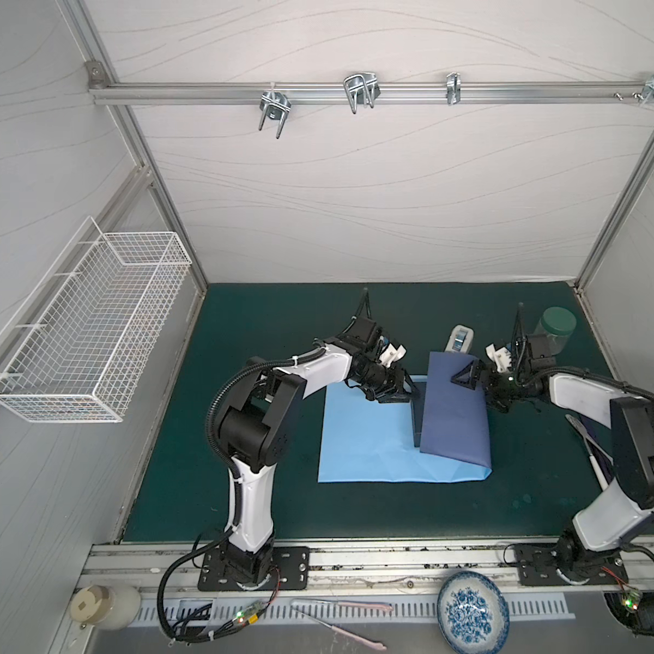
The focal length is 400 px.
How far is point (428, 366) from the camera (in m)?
0.970
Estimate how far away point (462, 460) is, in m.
0.819
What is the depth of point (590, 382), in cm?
63.0
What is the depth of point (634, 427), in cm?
49.4
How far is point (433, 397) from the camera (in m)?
0.917
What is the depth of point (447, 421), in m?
0.879
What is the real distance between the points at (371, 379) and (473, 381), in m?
0.218
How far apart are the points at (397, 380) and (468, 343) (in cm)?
29.9
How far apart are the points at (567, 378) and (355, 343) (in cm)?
40.1
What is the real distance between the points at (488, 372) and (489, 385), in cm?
2.8
